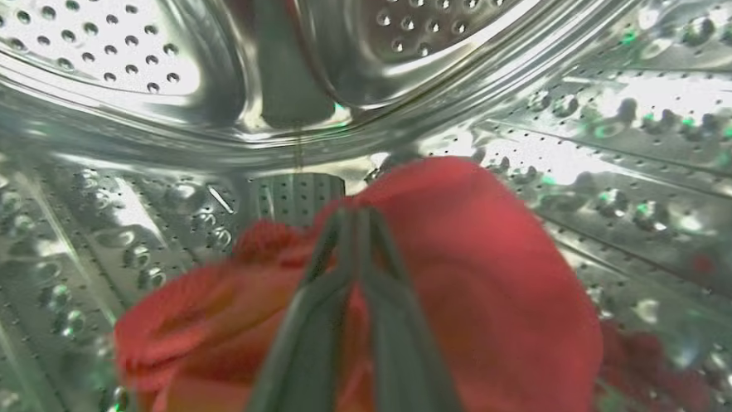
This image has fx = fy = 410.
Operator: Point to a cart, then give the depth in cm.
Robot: This image doesn't seem to have a cart in it.
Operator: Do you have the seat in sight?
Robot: No.
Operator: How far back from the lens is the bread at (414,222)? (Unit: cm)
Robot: This photo doesn't show any bread.
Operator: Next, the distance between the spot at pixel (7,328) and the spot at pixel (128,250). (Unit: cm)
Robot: About 6.4 cm.
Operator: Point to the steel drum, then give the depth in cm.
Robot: (41,32), 22.1 cm
